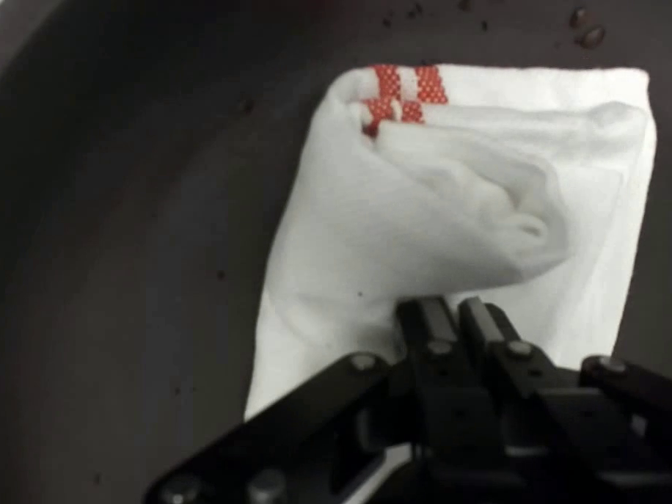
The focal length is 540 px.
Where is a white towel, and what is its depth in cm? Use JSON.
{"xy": [382, 228], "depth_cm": 15.2}
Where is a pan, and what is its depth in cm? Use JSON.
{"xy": [96, 293], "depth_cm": 16.6}
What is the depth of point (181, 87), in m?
0.149
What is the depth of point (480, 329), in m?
0.143
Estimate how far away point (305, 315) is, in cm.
16.3
